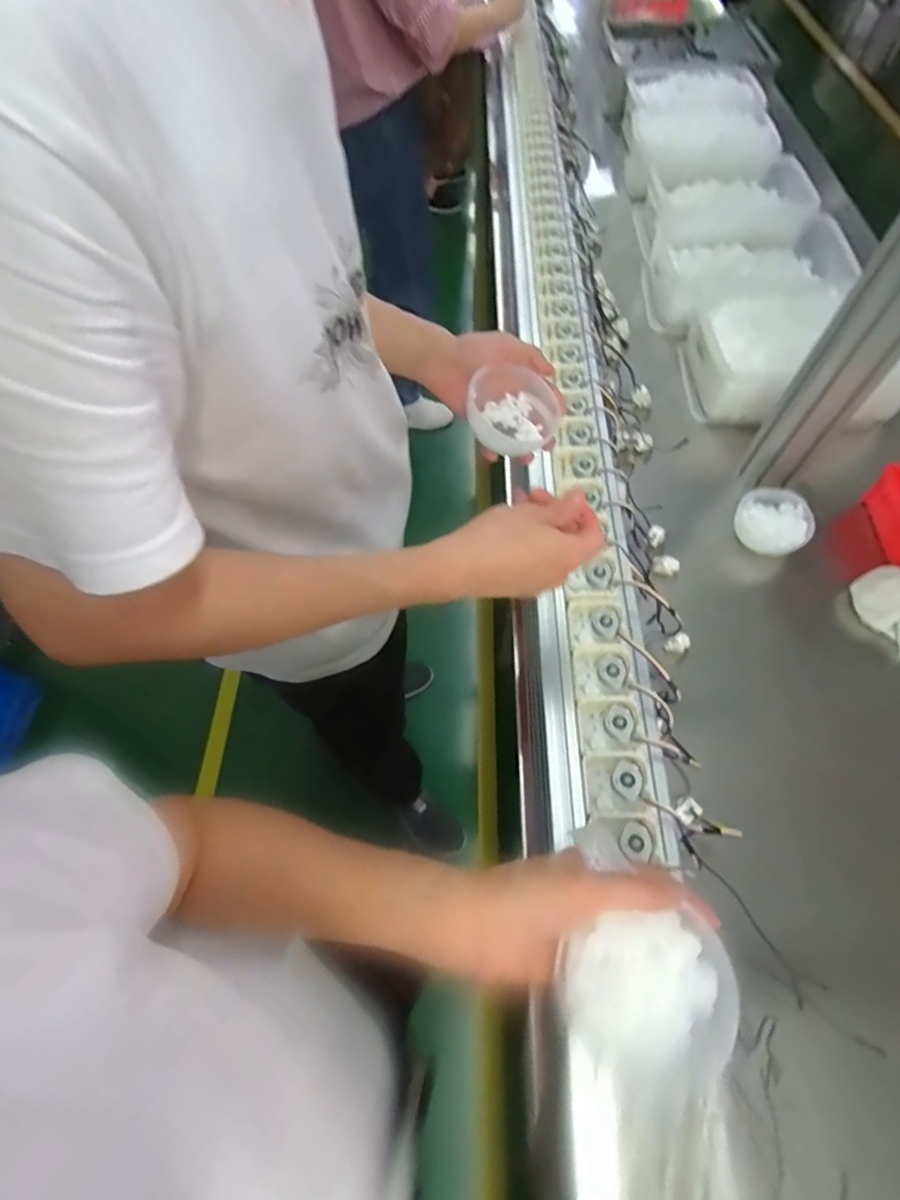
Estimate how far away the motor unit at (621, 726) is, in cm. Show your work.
Endpoints: (619, 703), (619, 743)
Physical size ≈ 3.7 cm
Apparent size = 743 - 703 = 40 px
Focal length ≈ 530 px
Distance = focal length · physical size / apparent size = 530 · 3.7 / 40 = 49.0 cm
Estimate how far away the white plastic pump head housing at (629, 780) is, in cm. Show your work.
Endpoints: (627, 759), (627, 802)
Physical size ≈ 3.7 cm
Apparent size = 802 - 759 = 43 px
Distance = focal length · physical size / apparent size = 530 · 3.7 / 43 = 45.6 cm
